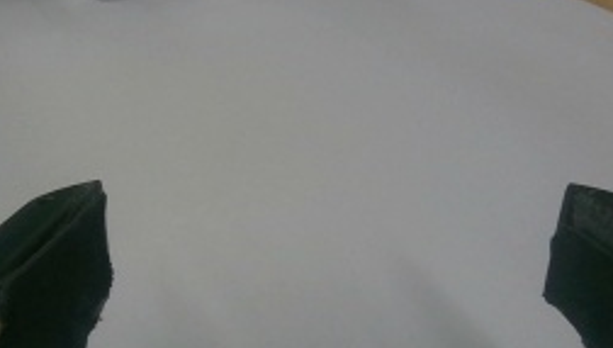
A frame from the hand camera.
Prompt: Is the surface at (271, 10) at less than 85 cm from the camera? (Y/N)
Response: Y.

Prompt: the surface at (604, 27) or the surface at (341, 110) nearer to camera
Tell me briefly.
Response: The surface at (341, 110), I think.

Prompt: please estimate depth for the surface at (417, 305)
Answer in a sentence.
Response: The depth is 18.9 cm.

Prompt: The surface at (490, 171) or the surface at (572, 113): which one is nearer the camera? Tell me briefly.
Response: Closer: the surface at (490, 171)

